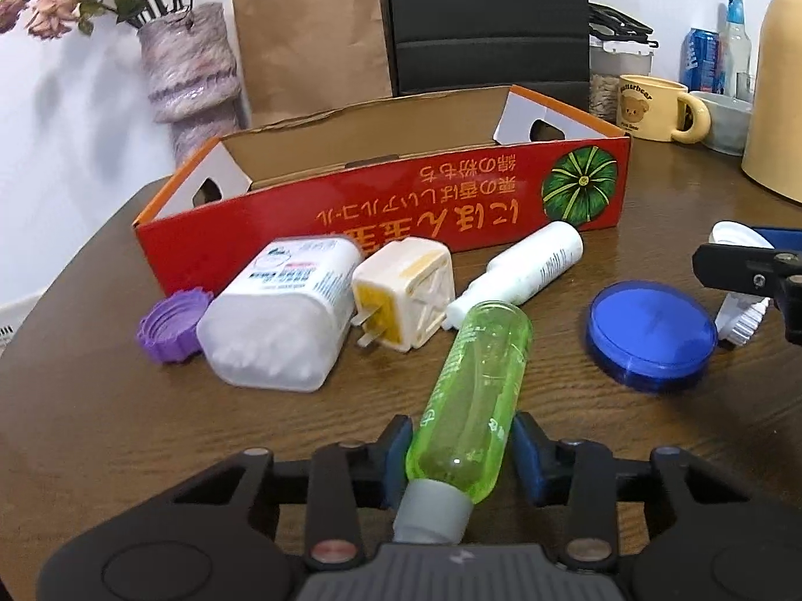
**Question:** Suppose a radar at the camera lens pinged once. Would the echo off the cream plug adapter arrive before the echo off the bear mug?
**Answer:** Yes

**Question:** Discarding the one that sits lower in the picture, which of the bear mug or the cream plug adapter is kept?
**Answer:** The bear mug

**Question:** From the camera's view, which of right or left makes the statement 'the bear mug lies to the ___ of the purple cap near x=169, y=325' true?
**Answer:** Right

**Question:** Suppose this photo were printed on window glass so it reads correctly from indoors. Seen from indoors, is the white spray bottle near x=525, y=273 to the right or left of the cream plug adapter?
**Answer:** Right

